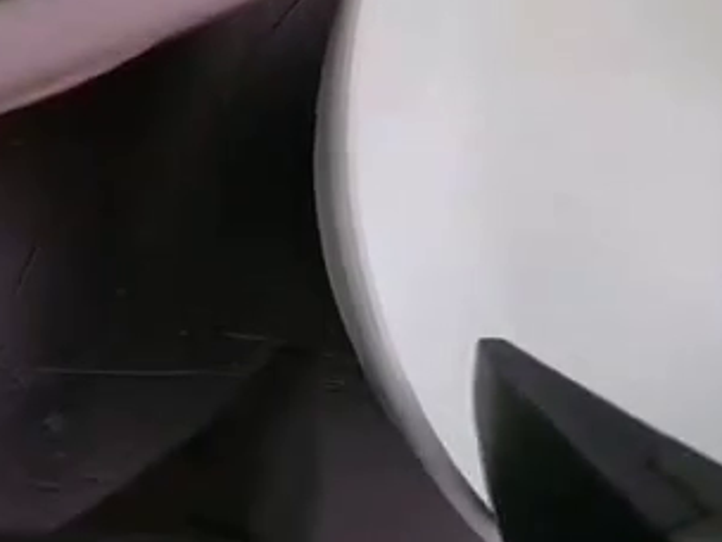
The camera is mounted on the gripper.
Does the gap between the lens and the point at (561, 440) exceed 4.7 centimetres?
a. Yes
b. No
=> a.
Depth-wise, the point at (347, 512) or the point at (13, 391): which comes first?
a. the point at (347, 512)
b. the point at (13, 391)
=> b.
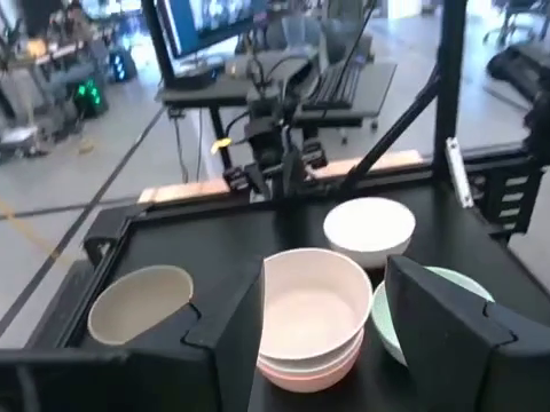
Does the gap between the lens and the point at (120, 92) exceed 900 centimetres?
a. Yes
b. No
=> b.
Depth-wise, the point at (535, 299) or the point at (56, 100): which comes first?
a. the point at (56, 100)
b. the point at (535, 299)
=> b.
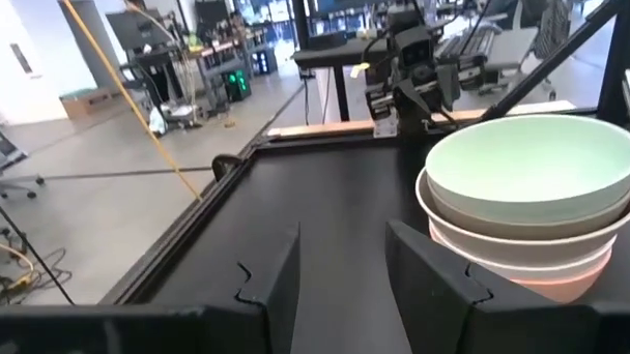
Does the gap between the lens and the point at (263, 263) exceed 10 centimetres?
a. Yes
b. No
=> b.
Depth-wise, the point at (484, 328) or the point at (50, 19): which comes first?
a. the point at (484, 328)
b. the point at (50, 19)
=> a.
